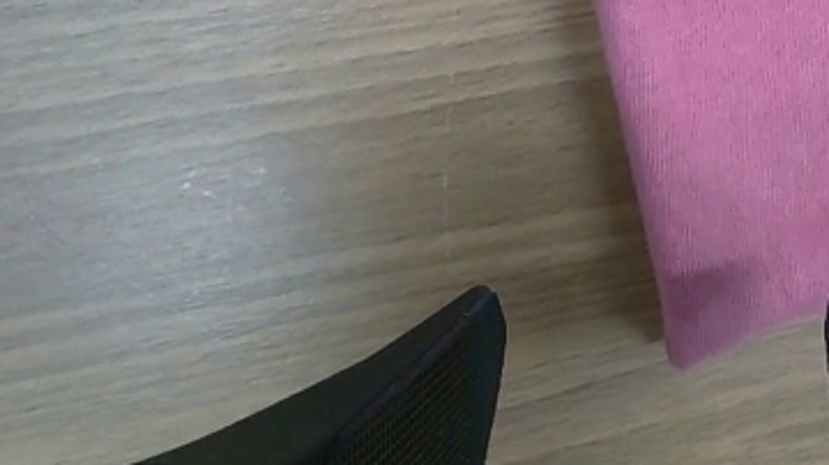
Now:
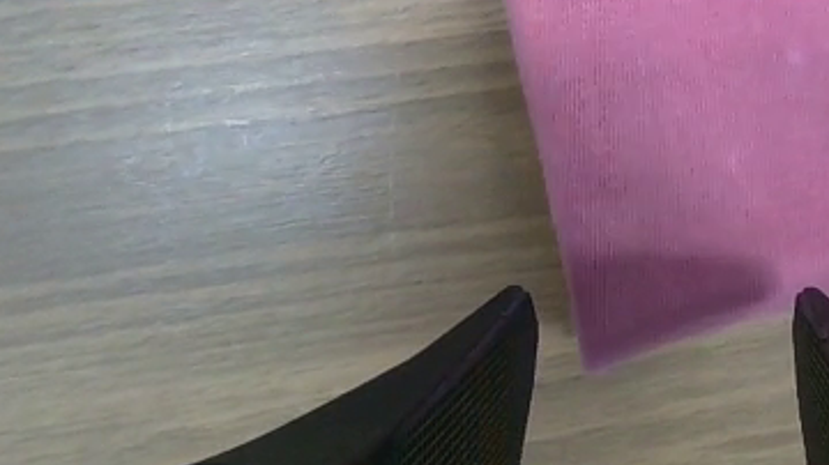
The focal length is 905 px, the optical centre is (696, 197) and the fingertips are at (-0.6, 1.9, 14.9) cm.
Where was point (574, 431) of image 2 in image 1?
[623, 430]
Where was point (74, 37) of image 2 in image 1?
[143, 51]
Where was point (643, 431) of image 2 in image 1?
[690, 426]
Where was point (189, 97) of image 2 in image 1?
[253, 107]
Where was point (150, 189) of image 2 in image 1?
[212, 201]
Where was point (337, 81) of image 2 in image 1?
[394, 84]
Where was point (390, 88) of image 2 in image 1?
[444, 89]
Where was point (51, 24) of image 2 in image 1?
[121, 38]
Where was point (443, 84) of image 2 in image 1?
[495, 82]
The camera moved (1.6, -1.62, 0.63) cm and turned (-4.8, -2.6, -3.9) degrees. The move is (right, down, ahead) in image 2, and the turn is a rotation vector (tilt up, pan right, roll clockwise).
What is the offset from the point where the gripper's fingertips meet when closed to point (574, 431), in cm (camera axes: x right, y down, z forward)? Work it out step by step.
Match in image 1: (623, 430)
Lens distortion: small
Without the rotation = (623, 430) rotated by (4.8, 2.6, 3.9) degrees = (652, 346)
Parallax in y = 346 − 431 = -85 px
Pixels from centre = 346 − 197 = 149 px
Depth = (focal length × move down − pixels from centre × move ahead) / parallax = (905 × (-1.62) − 149 × 0.63) / (-85) = (-1466.1 − 93.87) / (-85) = -1559.97 / (-85) = 18.4 cm
Right of the camera = (x − centre x) × depth / focal length = (574 − 696) × 18.4 / 905 = -2.5 cm
Down from the camera = (y − centre y) × depth / focal length = (431 − 197) × 18.4 / 905 = 4.8 cm
Offset = (right, down, depth) − fingertips = (-2.5, 4.8, 18.4) − (-0.6, 1.9, 14.9) = (-1.9, 2.9, 3.5) cm
Between the fingers? no
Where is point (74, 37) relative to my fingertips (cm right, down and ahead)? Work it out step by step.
Match in image 1: (143, 51)
Lens distortion: small
Without the rotation = (143, 51) rotated by (4.8, 2.6, 3.9) degrees = (202, -59)
Parallax in x = 202 − 74 = 128 px
Pixels from centre = 202 − 696 = -494 px
Depth = (focal length × move right − pixels from centre × move ahead) / parallax = (905 × 1.6 − (-494) × 0.63) / 128 = (1448 − (-311.22)) / 128 = 1759.22 / 128 = 13.7 cm
Right of the camera = (x − centre x) × depth / focal length = (74 − 696) × 13.7 / 905 = -9.4 cm
Down from the camera = (y − centre y) × depth / focal length = (37 − 197) × 13.7 / 905 = -2.4 cm
Offset = (right, down, depth) − fingertips = (-9.4, -2.4, 13.7) − (-0.6, 1.9, 14.9) = (-8.8, -4.3, -1.2) cm
Between the fingers? no
